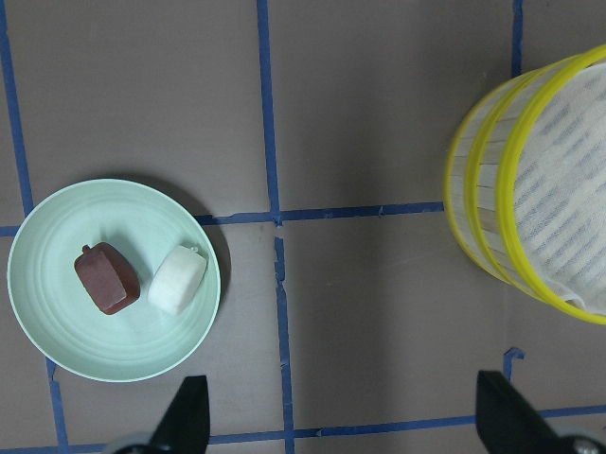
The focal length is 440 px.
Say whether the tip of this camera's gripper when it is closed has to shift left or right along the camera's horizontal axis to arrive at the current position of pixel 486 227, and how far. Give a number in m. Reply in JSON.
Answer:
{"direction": "right", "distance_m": 0.137}

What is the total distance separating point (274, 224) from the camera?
0.45m

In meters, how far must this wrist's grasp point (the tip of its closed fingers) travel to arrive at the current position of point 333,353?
0.32

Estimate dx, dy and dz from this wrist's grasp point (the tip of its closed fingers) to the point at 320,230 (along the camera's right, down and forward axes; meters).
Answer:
(0.003, -0.056, 0.288)

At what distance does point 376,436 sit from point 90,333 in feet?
1.06

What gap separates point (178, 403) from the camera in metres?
0.13

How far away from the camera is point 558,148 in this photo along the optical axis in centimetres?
35.7

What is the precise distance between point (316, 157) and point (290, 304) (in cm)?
15.4

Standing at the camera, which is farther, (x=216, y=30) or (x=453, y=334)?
(x=453, y=334)

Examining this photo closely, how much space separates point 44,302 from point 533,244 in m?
0.46

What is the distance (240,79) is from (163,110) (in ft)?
0.26

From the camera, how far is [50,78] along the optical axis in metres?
0.42

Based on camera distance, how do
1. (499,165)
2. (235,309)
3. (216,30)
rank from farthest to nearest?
1. (235,309)
2. (216,30)
3. (499,165)

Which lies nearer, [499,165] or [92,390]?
[499,165]

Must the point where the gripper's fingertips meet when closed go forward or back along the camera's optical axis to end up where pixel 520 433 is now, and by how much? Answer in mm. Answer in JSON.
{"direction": "back", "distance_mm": 44}

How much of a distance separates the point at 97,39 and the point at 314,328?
0.35 m

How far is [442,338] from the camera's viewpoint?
47.1 centimetres

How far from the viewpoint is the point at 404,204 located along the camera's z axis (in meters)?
0.45

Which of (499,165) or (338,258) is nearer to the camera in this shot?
(499,165)

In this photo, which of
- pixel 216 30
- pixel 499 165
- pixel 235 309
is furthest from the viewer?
pixel 235 309

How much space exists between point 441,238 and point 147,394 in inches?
13.83

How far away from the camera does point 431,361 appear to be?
0.47 meters

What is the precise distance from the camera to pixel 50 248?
1.411 ft

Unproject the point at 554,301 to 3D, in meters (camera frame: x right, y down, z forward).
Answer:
(0.194, 0.057, 0.342)

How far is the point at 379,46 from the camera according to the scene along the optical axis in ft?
1.39

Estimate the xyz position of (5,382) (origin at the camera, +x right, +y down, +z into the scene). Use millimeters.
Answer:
(-315, 161, 457)

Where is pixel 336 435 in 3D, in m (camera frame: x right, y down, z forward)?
(0.034, 0.227, 0.482)
